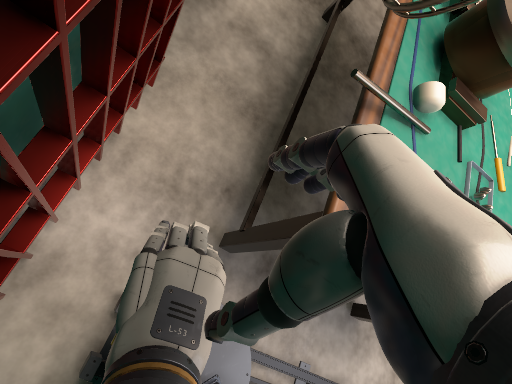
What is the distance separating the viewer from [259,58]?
5.463 ft

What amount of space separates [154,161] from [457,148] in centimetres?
114.3

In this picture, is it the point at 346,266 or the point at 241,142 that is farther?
the point at 241,142

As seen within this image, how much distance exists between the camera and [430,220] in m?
0.08

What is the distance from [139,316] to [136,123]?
3.955 ft

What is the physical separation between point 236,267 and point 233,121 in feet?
2.30

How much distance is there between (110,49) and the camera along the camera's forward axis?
0.54 m

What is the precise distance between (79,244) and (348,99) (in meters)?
1.69

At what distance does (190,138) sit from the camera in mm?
1375

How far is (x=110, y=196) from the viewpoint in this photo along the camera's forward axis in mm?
1168

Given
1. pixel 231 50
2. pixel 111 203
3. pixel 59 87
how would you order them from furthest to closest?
1. pixel 231 50
2. pixel 111 203
3. pixel 59 87

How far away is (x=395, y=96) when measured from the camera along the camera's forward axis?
93.5 cm

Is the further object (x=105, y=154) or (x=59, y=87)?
(x=105, y=154)

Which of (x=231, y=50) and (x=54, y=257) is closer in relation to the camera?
(x=54, y=257)

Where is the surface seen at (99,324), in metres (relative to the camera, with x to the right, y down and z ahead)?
(-0.550, 0.466, 1.067)

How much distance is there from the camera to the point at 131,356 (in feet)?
0.58

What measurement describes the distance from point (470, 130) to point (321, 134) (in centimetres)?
123.6

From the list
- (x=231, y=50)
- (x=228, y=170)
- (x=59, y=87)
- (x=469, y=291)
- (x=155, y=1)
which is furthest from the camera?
(x=231, y=50)

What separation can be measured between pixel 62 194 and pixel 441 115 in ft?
4.09

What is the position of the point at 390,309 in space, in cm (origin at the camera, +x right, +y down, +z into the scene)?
(3.3, 2.9, 7.4)

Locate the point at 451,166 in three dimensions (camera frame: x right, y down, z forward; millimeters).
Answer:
(648, -84, 1006)

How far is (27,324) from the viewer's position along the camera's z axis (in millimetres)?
975

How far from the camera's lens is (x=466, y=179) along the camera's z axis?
1027 mm
